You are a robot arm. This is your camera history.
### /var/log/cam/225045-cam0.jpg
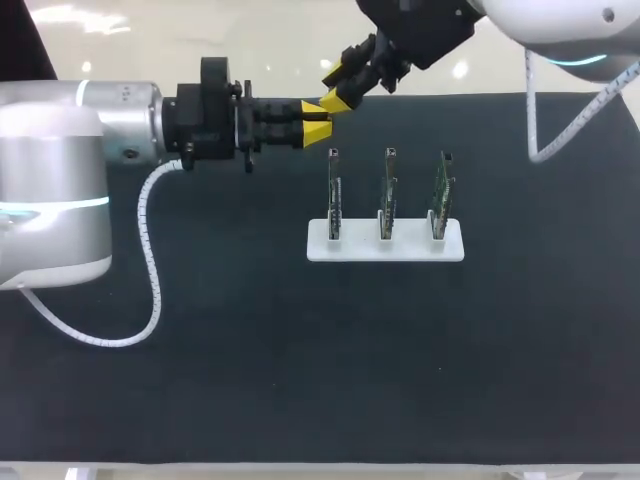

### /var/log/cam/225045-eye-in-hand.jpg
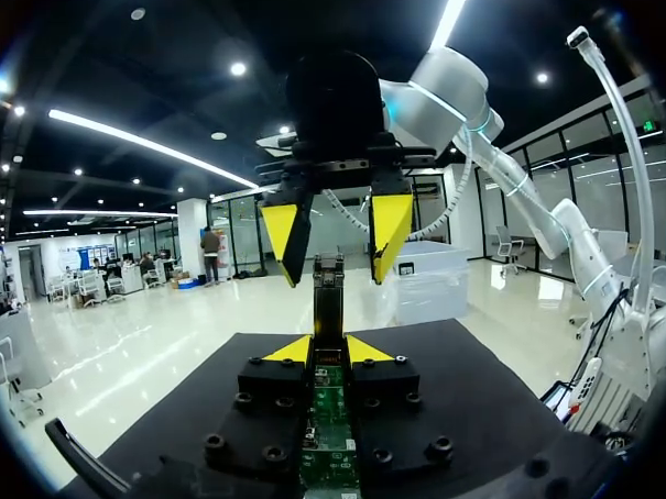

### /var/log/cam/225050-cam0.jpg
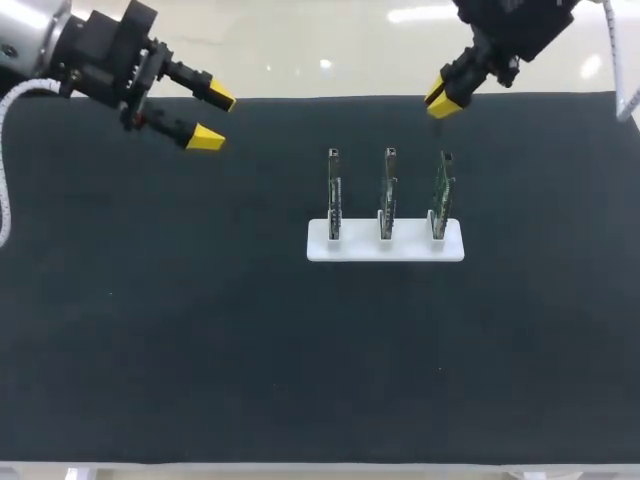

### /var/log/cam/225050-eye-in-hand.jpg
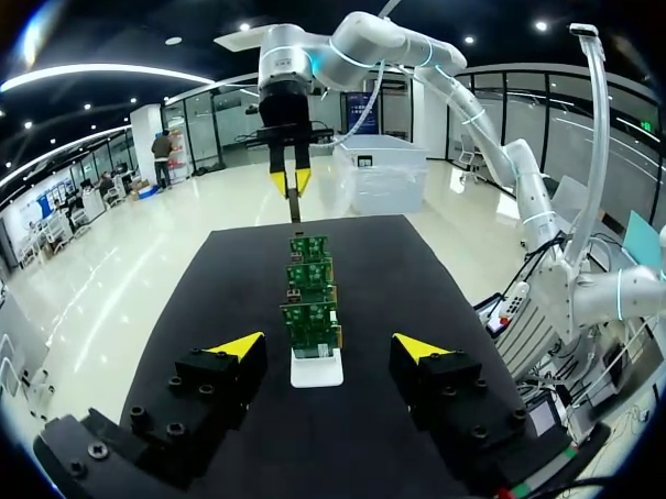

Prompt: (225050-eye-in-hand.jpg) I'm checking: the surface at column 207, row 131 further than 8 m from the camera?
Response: no

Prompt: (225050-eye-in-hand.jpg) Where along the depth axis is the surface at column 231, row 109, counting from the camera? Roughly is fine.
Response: 4.5 m

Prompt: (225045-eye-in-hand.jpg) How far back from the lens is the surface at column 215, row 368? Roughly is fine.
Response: 0.5 m

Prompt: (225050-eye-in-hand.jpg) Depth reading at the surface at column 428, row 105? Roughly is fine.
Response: 4.3 m

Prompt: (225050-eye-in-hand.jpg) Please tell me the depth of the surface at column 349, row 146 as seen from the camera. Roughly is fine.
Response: 2.5 m

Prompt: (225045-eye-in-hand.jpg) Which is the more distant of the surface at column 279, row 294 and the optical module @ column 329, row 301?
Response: the surface at column 279, row 294

